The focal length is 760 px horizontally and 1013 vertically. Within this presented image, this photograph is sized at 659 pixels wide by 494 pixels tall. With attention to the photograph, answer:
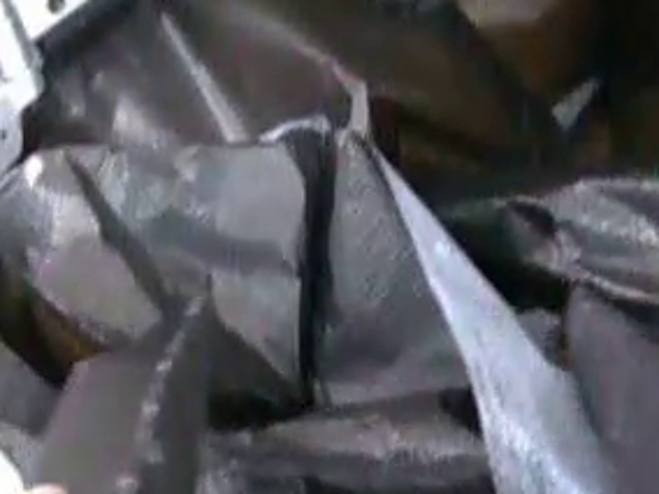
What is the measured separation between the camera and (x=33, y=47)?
19.8 cm

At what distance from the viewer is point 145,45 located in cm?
21.0

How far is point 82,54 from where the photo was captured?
0.693 feet

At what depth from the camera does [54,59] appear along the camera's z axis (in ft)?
0.68

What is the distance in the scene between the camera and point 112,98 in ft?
0.69

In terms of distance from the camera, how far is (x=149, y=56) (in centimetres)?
21.0

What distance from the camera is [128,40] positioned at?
0.21 meters
